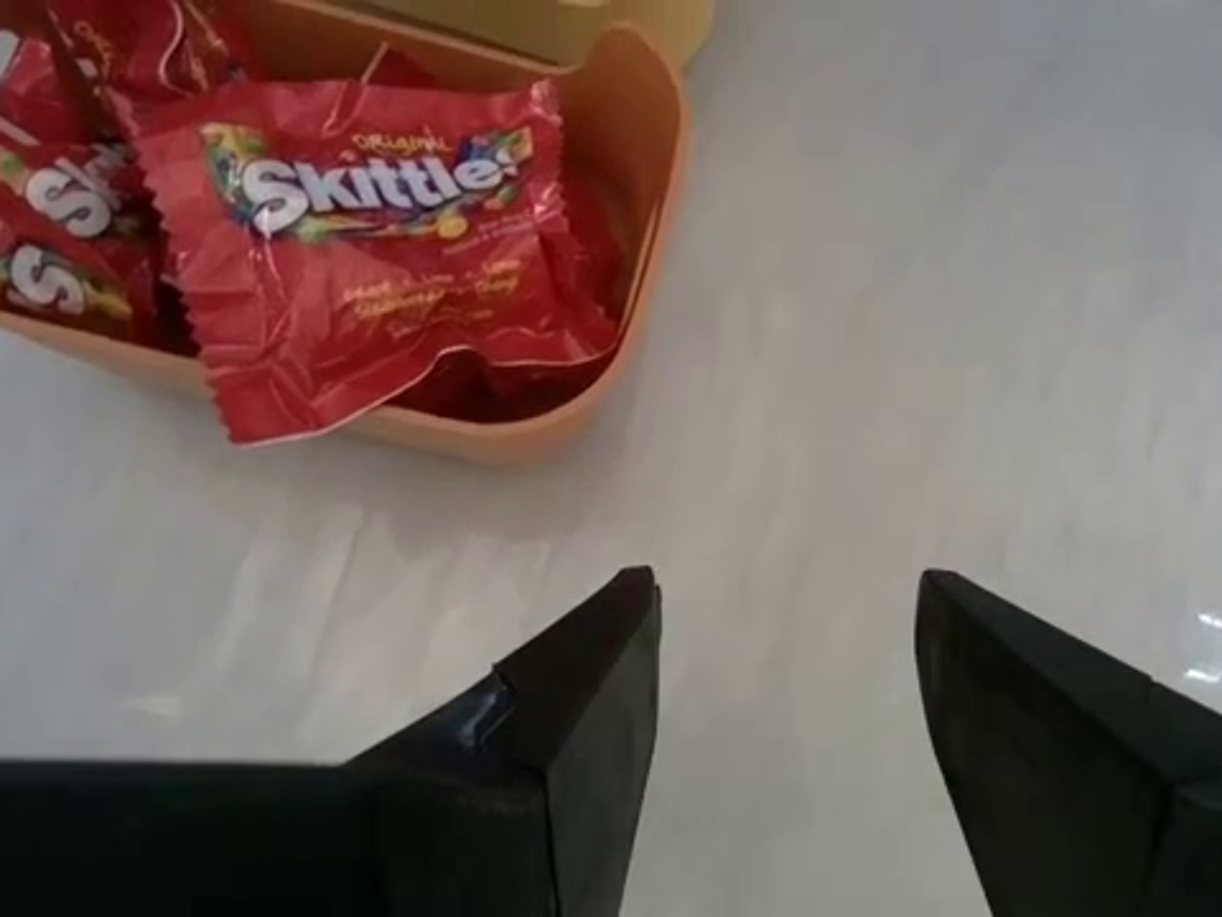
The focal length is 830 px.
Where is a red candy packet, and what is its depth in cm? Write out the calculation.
Location: (360, 202)
Edge pixels: (179, 283), (559, 187)
Size in the image = √((559 − 179)² + (283 − 187)²) = 392 px
True size ≈ 7.2 cm
Depth = focal length × true size ÷ size in the image = 830 × 7.2 ÷ 392 = 15.2 cm
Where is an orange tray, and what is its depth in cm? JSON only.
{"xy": [319, 39], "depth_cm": 20.2}
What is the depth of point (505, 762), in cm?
5.9
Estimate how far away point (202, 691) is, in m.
0.193
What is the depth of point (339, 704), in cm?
19.6
